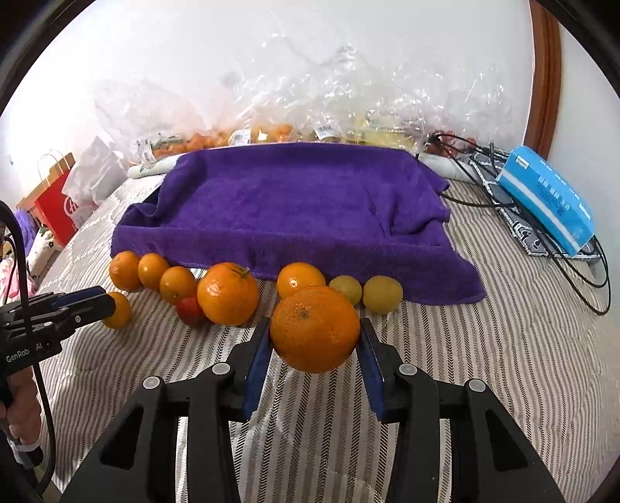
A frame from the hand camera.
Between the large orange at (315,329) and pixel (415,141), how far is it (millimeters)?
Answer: approx. 302 millimeters
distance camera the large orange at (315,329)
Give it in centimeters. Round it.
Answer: approx. 9 centimeters
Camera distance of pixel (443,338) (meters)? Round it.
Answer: approx. 0.15 meters
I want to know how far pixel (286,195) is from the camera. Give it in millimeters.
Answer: approx. 270 millimeters
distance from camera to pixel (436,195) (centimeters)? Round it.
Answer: approx. 19 centimeters
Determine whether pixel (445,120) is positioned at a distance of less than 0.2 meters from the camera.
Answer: no
